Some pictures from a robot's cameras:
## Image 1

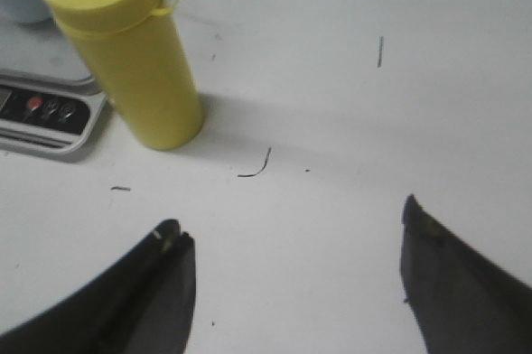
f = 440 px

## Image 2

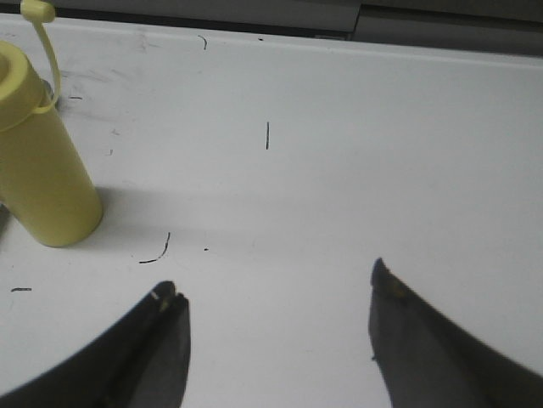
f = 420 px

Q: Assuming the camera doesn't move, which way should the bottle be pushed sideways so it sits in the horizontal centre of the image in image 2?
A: Right
